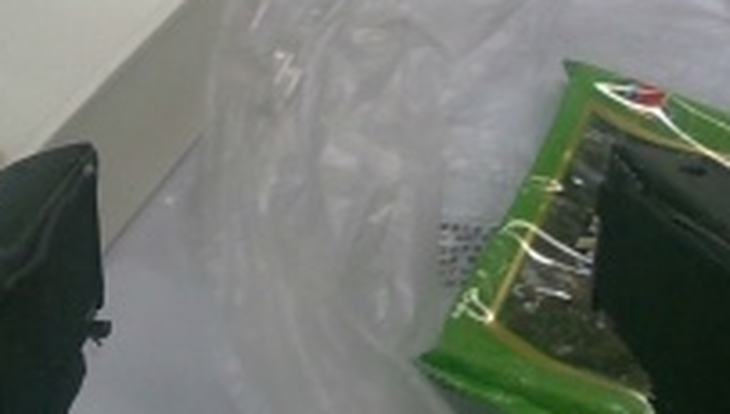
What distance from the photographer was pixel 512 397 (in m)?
0.226

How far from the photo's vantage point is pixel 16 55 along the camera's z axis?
1.036 feet

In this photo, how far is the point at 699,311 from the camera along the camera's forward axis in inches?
3.28

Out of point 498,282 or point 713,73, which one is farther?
point 713,73

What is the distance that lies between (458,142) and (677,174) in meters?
0.202

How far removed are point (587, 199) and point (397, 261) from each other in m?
0.064

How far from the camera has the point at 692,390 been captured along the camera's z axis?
8.6cm

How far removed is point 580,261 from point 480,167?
5.6 cm

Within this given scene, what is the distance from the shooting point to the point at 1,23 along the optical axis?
32.6cm

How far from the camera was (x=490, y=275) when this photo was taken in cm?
24.4

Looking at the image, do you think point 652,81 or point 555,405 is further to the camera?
point 652,81

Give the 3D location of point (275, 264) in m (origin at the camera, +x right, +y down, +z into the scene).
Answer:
(-0.019, 0.012, 0.166)

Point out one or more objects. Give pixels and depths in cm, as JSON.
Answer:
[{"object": "green packet", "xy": [559, 279], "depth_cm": 24.4}]

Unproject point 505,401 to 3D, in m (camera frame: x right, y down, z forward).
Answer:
(0.038, 0.053, 0.224)

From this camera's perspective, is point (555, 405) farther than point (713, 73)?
No

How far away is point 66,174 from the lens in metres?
0.087

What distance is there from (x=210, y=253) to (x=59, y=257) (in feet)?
0.275

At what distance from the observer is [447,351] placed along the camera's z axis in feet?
0.755
